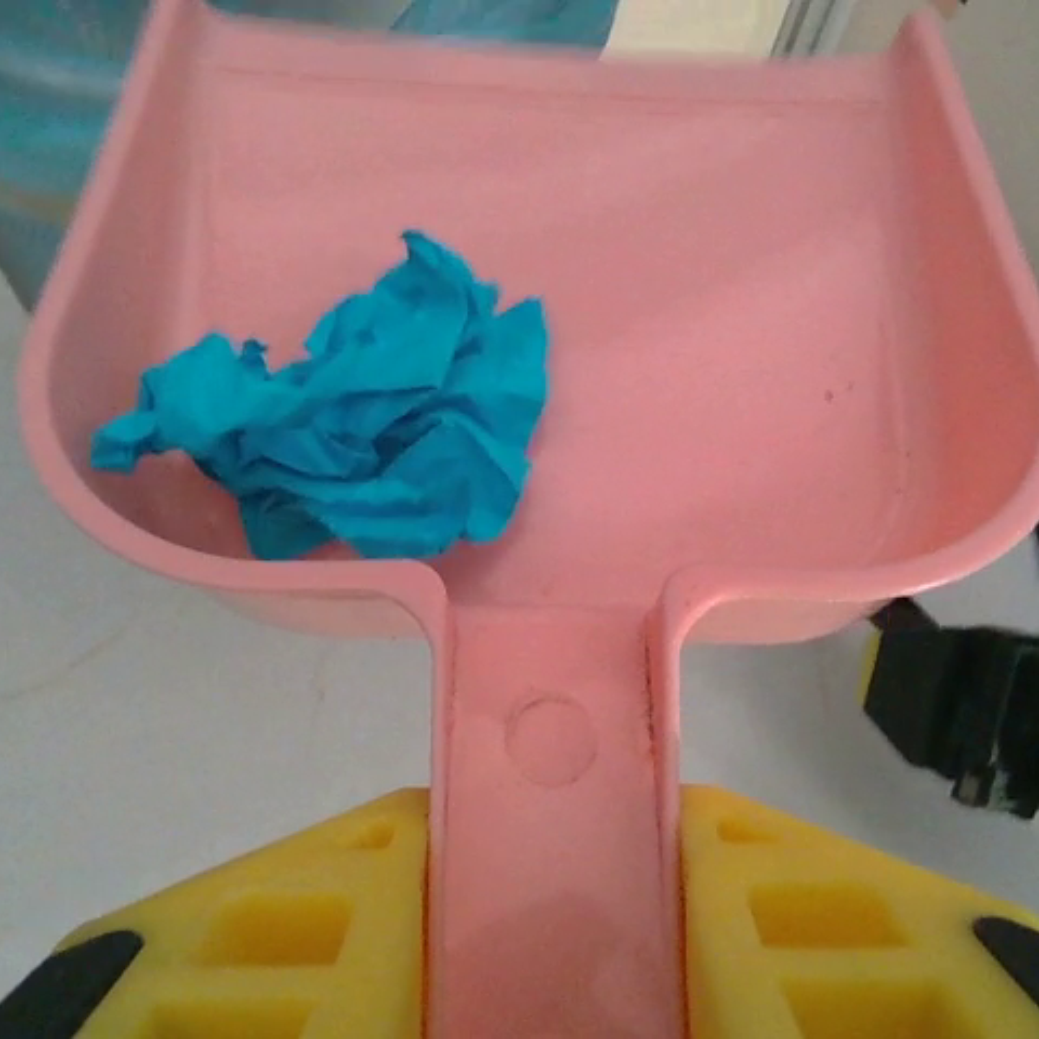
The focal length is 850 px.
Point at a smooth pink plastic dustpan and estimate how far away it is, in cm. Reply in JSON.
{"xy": [808, 421], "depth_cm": 14.5}
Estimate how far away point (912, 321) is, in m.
0.146
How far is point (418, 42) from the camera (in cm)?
16.1
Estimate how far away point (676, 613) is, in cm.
9.0
